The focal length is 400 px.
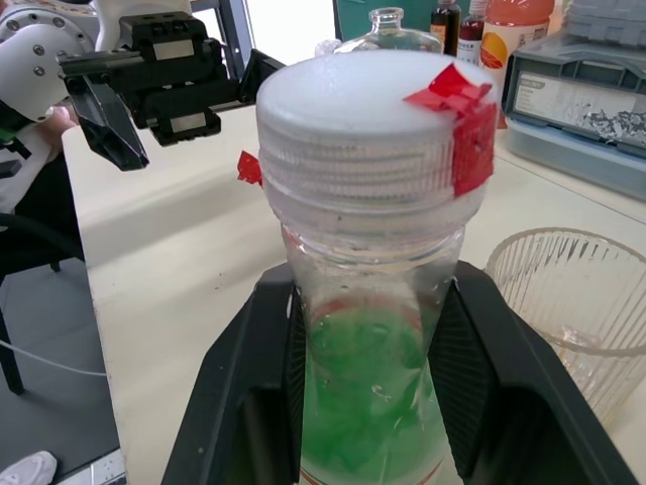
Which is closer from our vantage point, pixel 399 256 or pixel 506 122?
pixel 399 256

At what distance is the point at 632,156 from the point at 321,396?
366 mm

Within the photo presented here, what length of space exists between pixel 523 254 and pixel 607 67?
24.4 centimetres

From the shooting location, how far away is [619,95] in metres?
0.32

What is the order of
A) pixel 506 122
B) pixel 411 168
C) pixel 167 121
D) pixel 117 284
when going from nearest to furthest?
pixel 411 168
pixel 167 121
pixel 117 284
pixel 506 122

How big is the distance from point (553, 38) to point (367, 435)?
1.442 ft

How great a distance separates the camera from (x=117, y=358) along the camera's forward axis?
0.821ft

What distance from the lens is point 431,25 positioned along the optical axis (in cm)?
52.4

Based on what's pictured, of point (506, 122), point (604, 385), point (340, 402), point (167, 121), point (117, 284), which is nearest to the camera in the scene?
point (340, 402)

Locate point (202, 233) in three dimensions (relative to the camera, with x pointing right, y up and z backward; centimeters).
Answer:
(-10.7, 0.5, -34.8)

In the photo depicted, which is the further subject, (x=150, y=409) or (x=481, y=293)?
(x=150, y=409)

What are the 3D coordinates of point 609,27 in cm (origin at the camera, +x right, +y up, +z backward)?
(25.1, 18.6, -34.3)

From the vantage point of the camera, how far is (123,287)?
303 mm

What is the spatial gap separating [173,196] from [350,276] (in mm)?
372

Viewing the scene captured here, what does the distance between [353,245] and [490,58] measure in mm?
445

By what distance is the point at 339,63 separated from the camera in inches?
2.88

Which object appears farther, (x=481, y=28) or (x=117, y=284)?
(x=481, y=28)

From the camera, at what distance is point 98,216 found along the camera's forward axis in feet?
1.24

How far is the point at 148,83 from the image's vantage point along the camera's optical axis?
20.1cm

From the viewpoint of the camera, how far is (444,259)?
0.07m

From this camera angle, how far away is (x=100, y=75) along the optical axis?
7.21 inches

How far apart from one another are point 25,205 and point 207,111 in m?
0.92

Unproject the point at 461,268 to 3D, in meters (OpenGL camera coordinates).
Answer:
(0.027, -0.006, -0.077)
